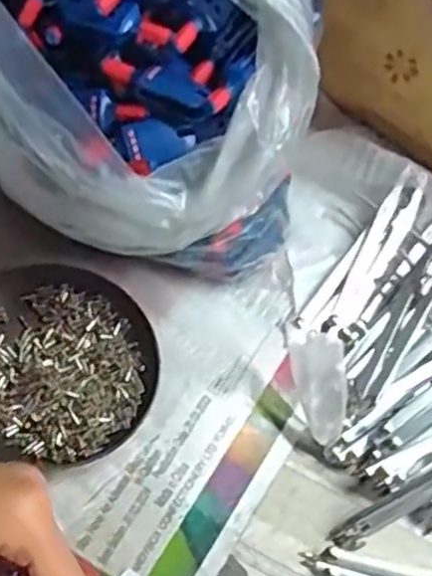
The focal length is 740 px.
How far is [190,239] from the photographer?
1.259ft

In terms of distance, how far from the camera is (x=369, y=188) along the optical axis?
0.494 meters

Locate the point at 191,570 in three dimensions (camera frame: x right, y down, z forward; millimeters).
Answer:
(-12, 152, 380)

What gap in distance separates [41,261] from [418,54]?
25.0cm

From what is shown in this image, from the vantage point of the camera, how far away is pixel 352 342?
0.453 meters

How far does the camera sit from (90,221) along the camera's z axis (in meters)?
0.376

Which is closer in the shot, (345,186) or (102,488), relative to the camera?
(102,488)

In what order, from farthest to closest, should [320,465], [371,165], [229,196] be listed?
1. [371,165]
2. [320,465]
3. [229,196]

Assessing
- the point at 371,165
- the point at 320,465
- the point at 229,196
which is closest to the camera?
the point at 229,196

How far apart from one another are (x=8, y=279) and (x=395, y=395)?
23.1 cm

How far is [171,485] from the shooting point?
398 millimetres

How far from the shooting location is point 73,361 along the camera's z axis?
1.342 ft

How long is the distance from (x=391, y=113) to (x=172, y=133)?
19.1 cm

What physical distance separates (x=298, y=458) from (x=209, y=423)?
0.179 ft

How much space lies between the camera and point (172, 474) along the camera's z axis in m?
0.401

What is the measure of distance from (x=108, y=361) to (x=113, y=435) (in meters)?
0.045

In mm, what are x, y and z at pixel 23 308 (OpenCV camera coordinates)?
(-111, 12, 417)

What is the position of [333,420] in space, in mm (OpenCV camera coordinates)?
(66, 77, 424)

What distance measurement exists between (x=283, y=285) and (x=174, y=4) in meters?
0.166

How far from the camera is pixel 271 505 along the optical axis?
0.404 m

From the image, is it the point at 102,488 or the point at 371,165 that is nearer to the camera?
the point at 102,488

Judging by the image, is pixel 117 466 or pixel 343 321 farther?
pixel 343 321

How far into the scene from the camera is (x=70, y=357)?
0.410m
